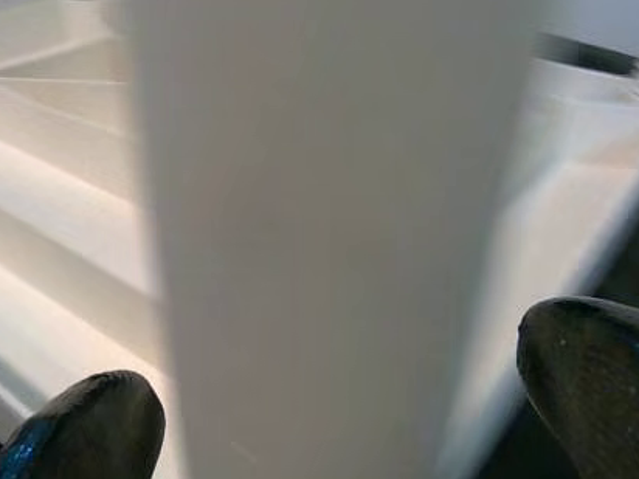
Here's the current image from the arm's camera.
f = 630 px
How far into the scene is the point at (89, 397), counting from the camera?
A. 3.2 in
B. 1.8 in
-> A
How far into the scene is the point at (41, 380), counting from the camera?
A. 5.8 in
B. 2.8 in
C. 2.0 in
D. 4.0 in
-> A
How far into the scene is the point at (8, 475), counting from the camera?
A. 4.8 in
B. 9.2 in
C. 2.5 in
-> C
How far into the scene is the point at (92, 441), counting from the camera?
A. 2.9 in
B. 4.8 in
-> A
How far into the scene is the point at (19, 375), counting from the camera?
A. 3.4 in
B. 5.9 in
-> B
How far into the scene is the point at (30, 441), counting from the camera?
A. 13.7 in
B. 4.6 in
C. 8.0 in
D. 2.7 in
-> D
